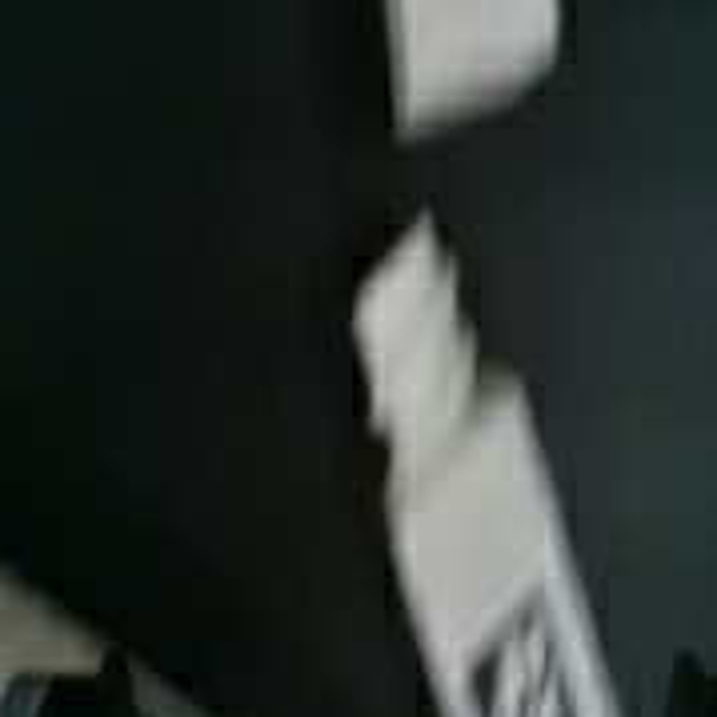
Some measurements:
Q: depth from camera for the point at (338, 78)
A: approximately 0.159 m
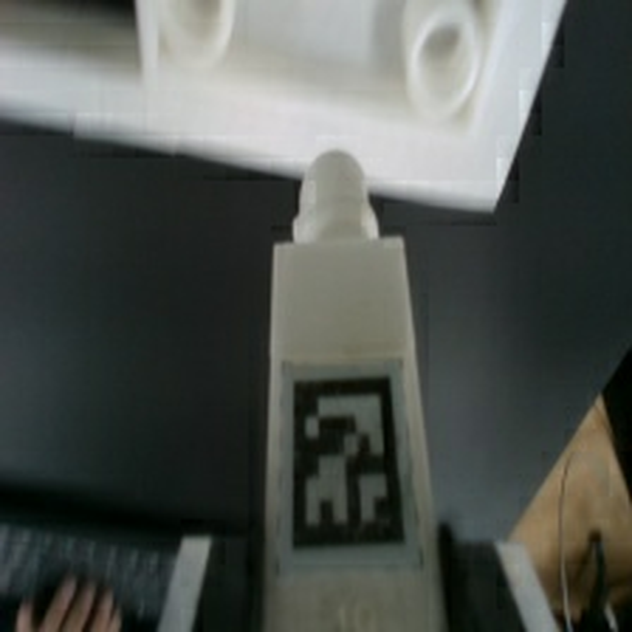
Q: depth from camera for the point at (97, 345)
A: approximately 0.335 m
